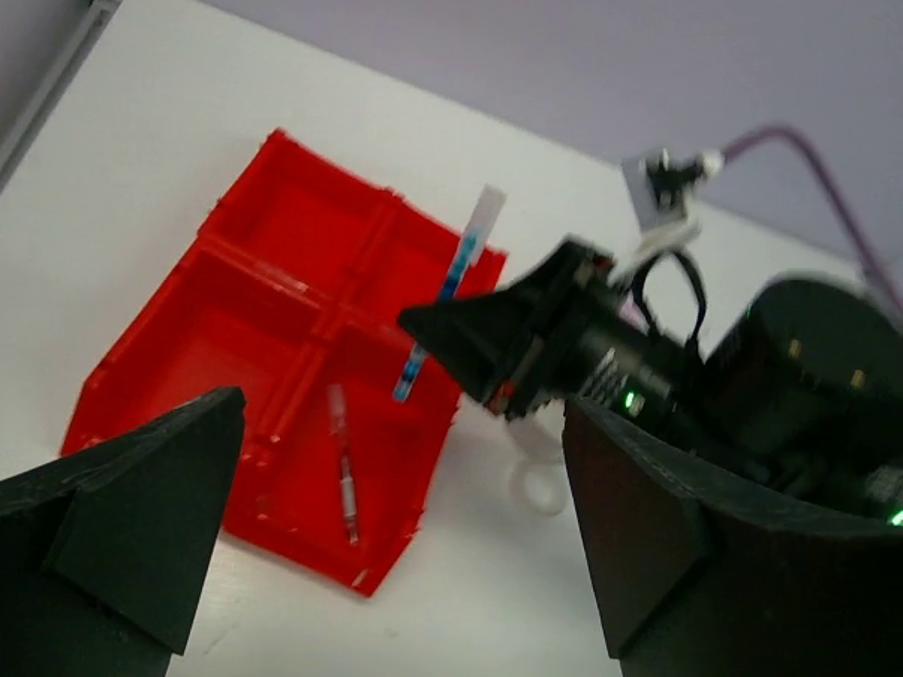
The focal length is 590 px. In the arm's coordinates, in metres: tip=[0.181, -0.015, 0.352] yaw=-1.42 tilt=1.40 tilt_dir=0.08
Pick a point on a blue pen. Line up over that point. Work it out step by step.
Blue pen: at (491, 199)
Where the gripper would land: (241, 572)
Error right in the picture ≈ 0.081 m
Error up in the picture ≈ 0.169 m
Picture right, in the arm's axes = (cos(yaw), sin(yaw)) = (cos(-1.42), sin(-1.42)) = (0.150, -0.989)
Picture up, in the arm's axes = (-sin(yaw), cos(yaw)) = (0.989, 0.150)
Move = error right * picture right + error up * picture up = 0.081 * (0.150, -0.989) + 0.169 * (0.989, 0.150) = (0.179, -0.055) m
Target = tip + move = (0.181, -0.015) + (0.179, -0.055) = (0.360, -0.070) m
Length of the move = sqrt(0.179^2 + (-0.055)^2) = 0.187 m
Lined up before the move (within 0.02 m)? 0.187 >= 0.02, so no
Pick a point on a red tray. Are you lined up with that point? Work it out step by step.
Red tray: at (289, 289)
Where the gripper would land: (241, 572)
Error right in the picture ≈ -0.001 m
Error up in the picture ≈ 0.197 m
Picture right, in the arm's axes = (cos(yaw), sin(yaw)) = (cos(-1.42), sin(-1.42)) = (0.150, -0.989)
Picture up, in the arm's axes = (-sin(yaw), cos(yaw)) = (0.989, 0.150)
Move = error right * picture right + error up * picture up = -0.001 * (0.150, -0.989) + 0.197 * (0.989, 0.150) = (0.195, 0.031) m
Target = tip + move = (0.181, -0.015) + (0.195, 0.031) = (0.376, 0.016) m
Length of the move = sqrt(0.195^2 + 0.031^2) = 0.197 m
Lined up (within 0.02 m)? 0.197 >= 0.02, so no
